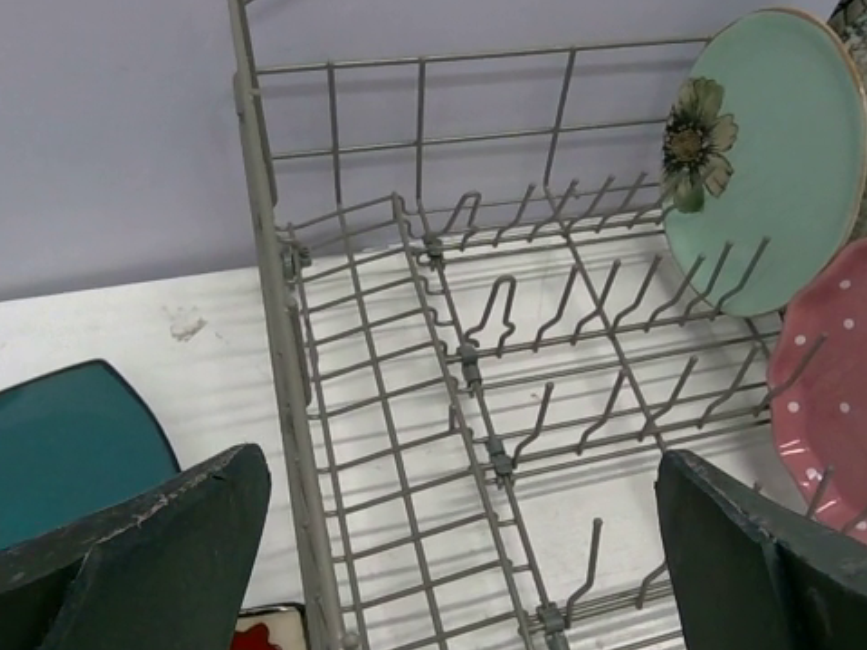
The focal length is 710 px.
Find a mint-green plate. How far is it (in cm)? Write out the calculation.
Location: (770, 109)
Edges: (766, 9), (766, 312)
Span in pixels = 312 − 9 = 303 px
Physical span ≈ 19.1 cm
Depth = focal length × physical span ÷ span in pixels = 710 × 19.1 ÷ 303 = 44.8 cm
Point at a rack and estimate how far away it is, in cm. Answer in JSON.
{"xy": [447, 417], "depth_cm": 48.9}
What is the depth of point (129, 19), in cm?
40.2
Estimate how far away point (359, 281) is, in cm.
51.5
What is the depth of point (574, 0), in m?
0.470
